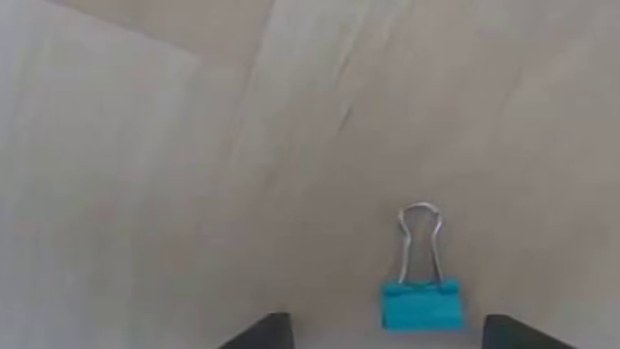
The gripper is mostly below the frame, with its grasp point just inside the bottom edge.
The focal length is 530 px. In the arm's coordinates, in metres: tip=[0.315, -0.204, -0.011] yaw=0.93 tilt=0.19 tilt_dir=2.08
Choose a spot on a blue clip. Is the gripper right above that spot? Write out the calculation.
Blue clip: at (421, 300)
Going straight down, the gripper lands at: (375, 339)
Error right in the image ~ 0.008 m
Error up in the image ~ 0.010 m
Image right, in the arm's axes = (cos(yaw), sin(yaw)) = (cos(0.93), sin(0.93)) = (0.598, 0.802)
Image up, in the arm's axes = (-sin(yaw), cos(yaw)) = (-0.802, 0.598)
Move = error right * image right + error up * image up = 0.008 * (0.598, 0.802) + 0.010 * (-0.802, 0.598) = (-0.003, 0.012) m
Goal = tip + move = (0.315, -0.204) + (-0.003, 0.012) = (0.312, -0.192) m
Distance to move = sqrt((-0.003)**2 + 0.012**2) = 0.012 m
Lined up (within 0.02 m)? 0.012 < 0.02, so yes
